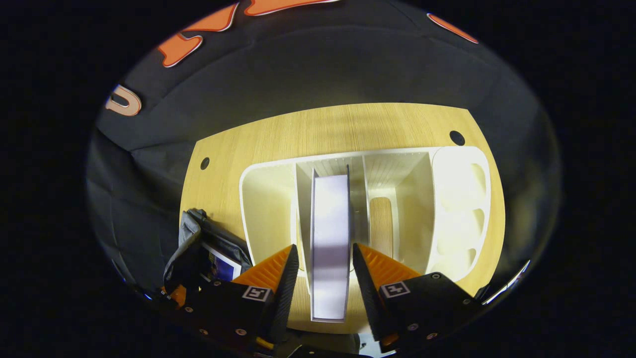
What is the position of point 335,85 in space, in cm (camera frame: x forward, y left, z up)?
(31.0, -3.9, 26.2)

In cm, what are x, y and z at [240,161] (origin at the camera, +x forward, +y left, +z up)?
(45.2, 24.4, 7.6)

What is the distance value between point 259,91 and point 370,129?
12.03 inches

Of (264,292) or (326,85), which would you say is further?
(326,85)

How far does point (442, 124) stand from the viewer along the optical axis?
33.6 cm

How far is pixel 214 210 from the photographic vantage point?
0.429m

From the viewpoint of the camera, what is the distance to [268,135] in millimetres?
454

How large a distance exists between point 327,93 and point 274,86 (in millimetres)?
135

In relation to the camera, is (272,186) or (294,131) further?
(294,131)

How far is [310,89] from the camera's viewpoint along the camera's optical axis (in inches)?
12.83

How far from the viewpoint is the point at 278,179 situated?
0.244 meters

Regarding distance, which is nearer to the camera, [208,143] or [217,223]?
[217,223]

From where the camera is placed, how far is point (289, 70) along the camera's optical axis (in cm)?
25.0

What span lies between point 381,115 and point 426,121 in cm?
14.0

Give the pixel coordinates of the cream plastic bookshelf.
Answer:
(457, 199)

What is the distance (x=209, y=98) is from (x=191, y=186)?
41.5 cm

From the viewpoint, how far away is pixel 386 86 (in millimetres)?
293

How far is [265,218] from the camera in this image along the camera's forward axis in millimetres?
253
